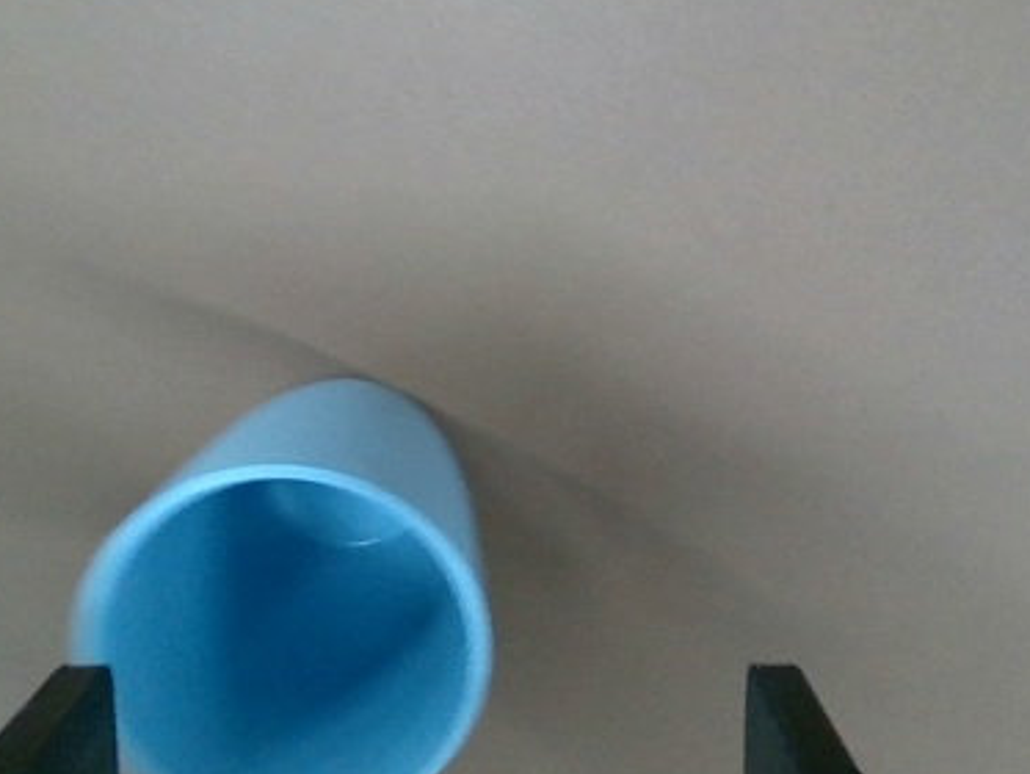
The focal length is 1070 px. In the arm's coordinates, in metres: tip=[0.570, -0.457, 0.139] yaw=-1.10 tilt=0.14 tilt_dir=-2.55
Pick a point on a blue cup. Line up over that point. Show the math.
Blue cup: at (285, 645)
Where the gripper would land: (443, 545)
Gap right in the image: about -0.041 m
Gap up in the image: about -0.043 m
Image right, in the arm's axes = (cos(yaw), sin(yaw)) = (cos(-1.10), sin(-1.10)) = (0.454, -0.891)
Image up, in the arm's axes = (-sin(yaw), cos(yaw)) = (0.891, 0.454)
Move = gap right * image right + gap up * image up = -0.041 * (0.454, -0.891) + (-0.043) * (0.891, 0.454) = (-0.057, 0.017) m
Target = tip + move = (0.570, -0.457) + (-0.057, 0.017) = (0.513, -0.440) m
Distance to move = sqrt((-0.057)^2 + 0.017^2) = 0.059 m
Lined up already (within 0.02 m)? 0.059 >= 0.02, so no
